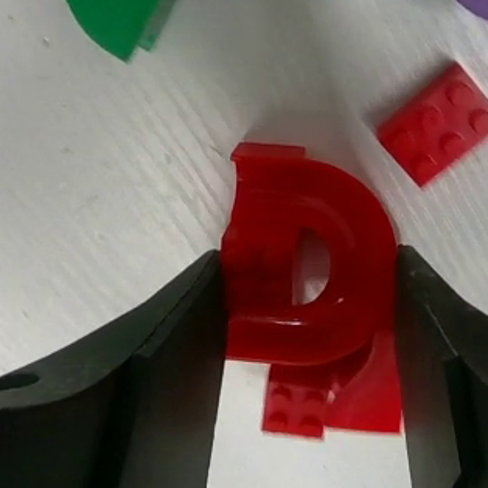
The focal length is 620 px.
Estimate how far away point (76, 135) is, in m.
0.146
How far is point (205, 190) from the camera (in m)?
0.149
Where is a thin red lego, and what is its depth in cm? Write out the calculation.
Location: (449, 118)
Edge pixels: (398, 161), (480, 93)
Span in pixels = sqrt((480 - 398)**2 + (161 - 93)**2) = 107 px
True span ~ 2.3 cm
Distance from the camera = focal length * true span / span in pixels = 620 * 2.3 / 107 = 13.3 cm
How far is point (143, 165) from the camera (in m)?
0.148
